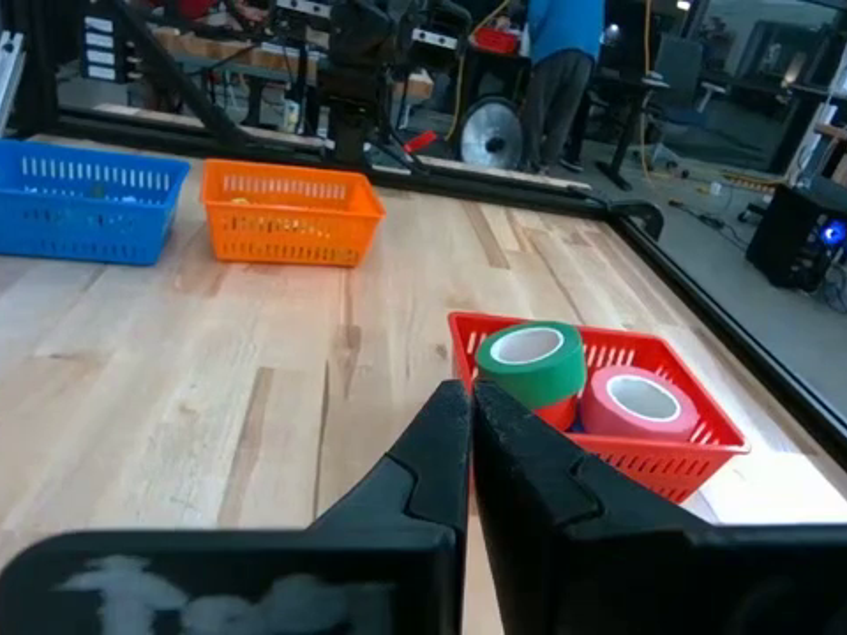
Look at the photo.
1. whats closer to the camera the orange basket at x=290, y=214 or the green roll at x=532, y=355
the green roll
2. would the orange basket at x=290, y=214 be more than 20 centimetres across
no
3. What's the minimum gripper opening that fits around the green roll at x=532, y=355? Roughly is fine. Spell it out.
six centimetres
